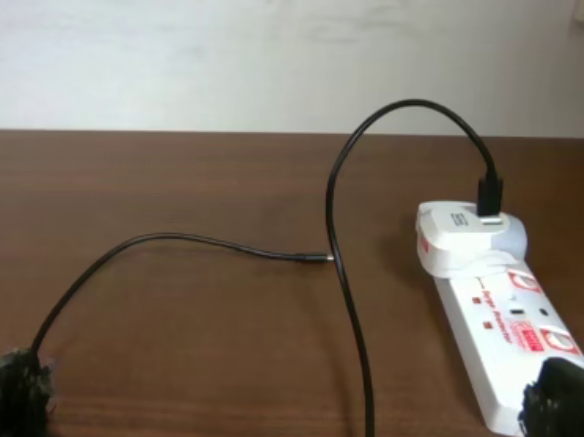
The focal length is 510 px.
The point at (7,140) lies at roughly 58.8cm from the camera.
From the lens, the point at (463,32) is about 56.1cm away.
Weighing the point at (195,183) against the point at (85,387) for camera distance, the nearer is the point at (85,387).
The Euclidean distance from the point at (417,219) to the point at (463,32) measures 30.2cm.
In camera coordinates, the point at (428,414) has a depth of 29.2cm.
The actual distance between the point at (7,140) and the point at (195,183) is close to 25.3cm.
